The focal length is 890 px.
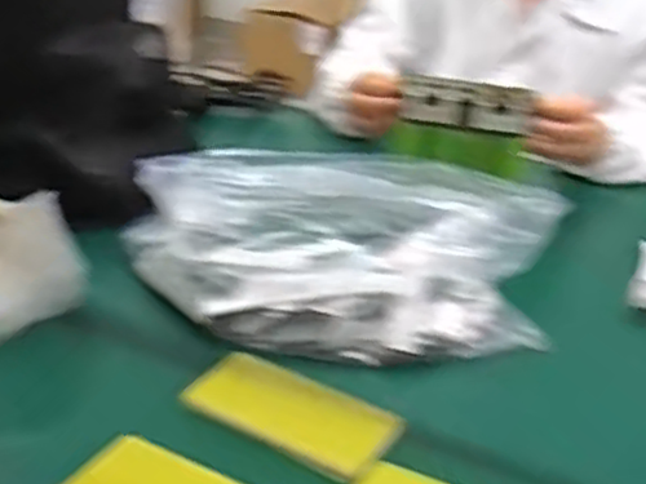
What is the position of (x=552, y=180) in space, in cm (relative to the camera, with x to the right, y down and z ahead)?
(28.9, -7.8, 111.7)

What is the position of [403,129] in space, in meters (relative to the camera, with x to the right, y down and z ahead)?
(0.083, -0.114, 0.910)

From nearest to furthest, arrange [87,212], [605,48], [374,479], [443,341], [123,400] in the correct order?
[374,479]
[123,400]
[443,341]
[87,212]
[605,48]

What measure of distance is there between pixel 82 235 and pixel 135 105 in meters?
0.18

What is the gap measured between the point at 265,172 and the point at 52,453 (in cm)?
30.4

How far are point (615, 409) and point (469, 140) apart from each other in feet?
0.95

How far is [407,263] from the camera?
749mm

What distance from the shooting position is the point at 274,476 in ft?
2.17

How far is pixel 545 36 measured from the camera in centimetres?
119.6

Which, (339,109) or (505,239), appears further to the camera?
(339,109)

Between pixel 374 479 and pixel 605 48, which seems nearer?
pixel 374 479

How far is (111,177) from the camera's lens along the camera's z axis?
91.0 cm

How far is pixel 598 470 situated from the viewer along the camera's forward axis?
0.75 m

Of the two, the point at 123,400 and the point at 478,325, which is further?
the point at 478,325

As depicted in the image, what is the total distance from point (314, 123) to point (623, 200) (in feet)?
1.35

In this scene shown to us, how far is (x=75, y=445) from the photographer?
0.63 meters

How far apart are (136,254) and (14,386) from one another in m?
0.16

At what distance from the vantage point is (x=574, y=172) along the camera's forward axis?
1066mm

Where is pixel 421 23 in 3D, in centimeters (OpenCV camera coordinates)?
(13.8, -30.3, 124.3)

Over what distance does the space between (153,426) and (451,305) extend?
26.0 centimetres

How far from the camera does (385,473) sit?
0.58 m

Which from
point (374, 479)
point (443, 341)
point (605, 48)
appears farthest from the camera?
point (605, 48)

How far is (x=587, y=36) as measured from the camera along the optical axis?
114.9cm
